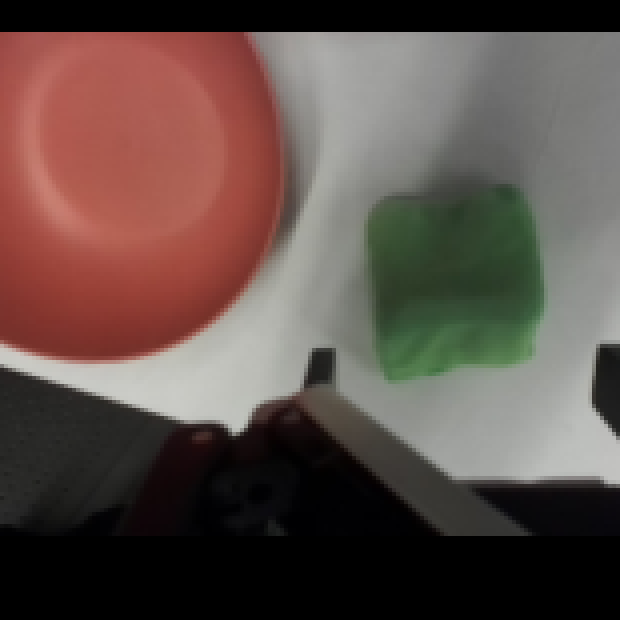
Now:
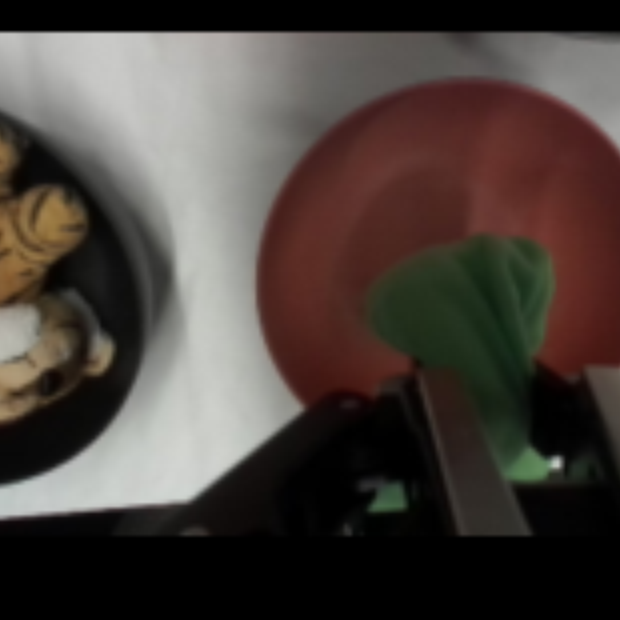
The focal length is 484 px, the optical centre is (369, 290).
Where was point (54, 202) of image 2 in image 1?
out of view
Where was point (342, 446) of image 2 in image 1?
on the gripper
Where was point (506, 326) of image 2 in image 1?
moved
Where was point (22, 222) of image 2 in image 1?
out of view
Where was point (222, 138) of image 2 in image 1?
out of view
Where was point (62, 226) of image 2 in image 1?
out of view
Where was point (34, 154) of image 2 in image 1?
out of view
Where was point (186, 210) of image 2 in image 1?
out of view
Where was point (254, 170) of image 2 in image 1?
out of view
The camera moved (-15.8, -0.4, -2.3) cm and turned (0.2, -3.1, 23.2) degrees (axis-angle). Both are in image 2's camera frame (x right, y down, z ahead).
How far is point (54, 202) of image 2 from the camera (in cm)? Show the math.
Match in image 1: out of view, so can't triangulate
Depth by eye ≈ 20.5 cm
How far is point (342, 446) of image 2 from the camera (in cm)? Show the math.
Match in image 1: it moves with the camera, so can't triangulate
Depth by eye ≈ 10.1 cm
